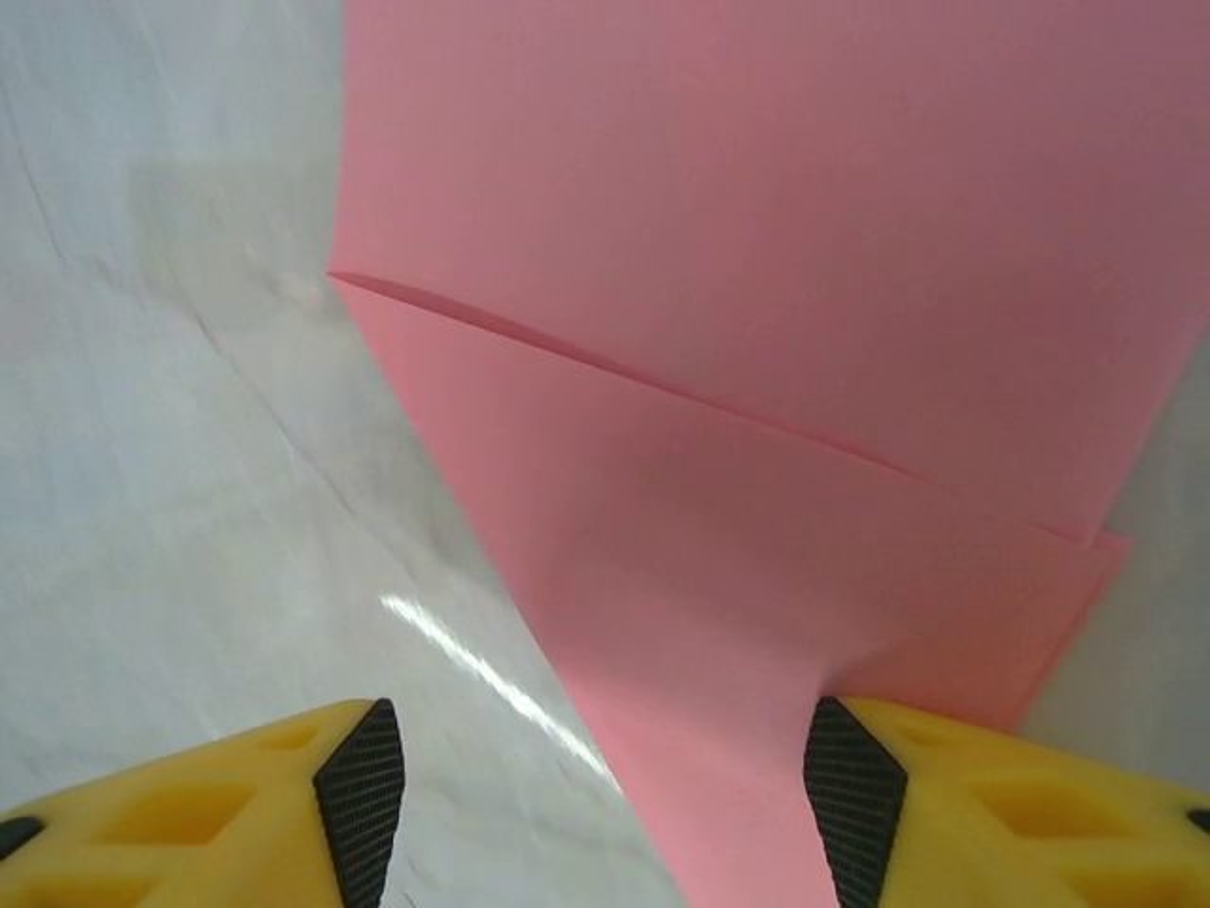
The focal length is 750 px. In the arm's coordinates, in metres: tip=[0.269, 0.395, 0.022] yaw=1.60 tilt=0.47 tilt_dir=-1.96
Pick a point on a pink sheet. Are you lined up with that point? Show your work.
Pink sheet: at (897, 231)
Where the gripper would land: (641, 689)
Offset right in the picture ≈ 0.028 m
Offset up in the picture ≈ 0.060 m
Picture right, in the arm's axes = (cos(yaw), sin(yaw)) = (cos(1.60), sin(1.60)) = (-0.029, 1.000)
Picture up, in the arm's axes = (-sin(yaw), cos(yaw)) = (-1.000, -0.029)
Move = offset right · picture right + offset up · picture up = 0.028 · (-0.029, 1.000) + 0.060 · (-1.000, -0.029) = (-0.061, 0.026) m
Target = tip + move = (0.269, 0.395) + (-0.061, 0.026) = (0.208, 0.421) m
Distance to move = √((-0.061)² + 0.026²) = 0.066 m
Lined up (within 0.02 m)? 0.066 ≥ 0.02, so no
